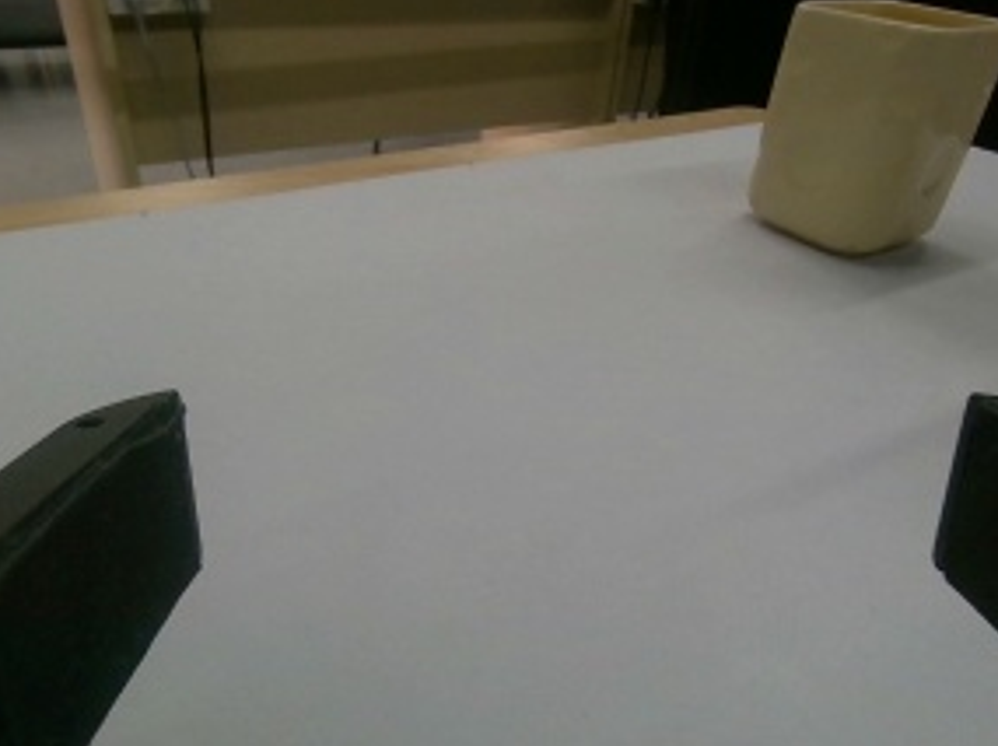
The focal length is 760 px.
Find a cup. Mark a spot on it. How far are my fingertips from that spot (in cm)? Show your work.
Where the fingertips would meet: at (554, 423), depth ~ 11.2 cm
Cup: at (877, 124), depth ~ 36.0 cm
Forward = object depth - fingertip depth = 36.0 - 11.2 = 24.8 cm
Right of the fingertips ~ 17.6 cm
Down from the fingertips ~ -13.8 cm
Total distance = sqrt(forward**2 + right**2 + down**2) = sqrt(24.8**2 + 17.6**2 + (-13.8)**2) = 33.4 cm
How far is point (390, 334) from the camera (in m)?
0.313
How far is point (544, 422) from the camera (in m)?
0.271
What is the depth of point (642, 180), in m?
0.483
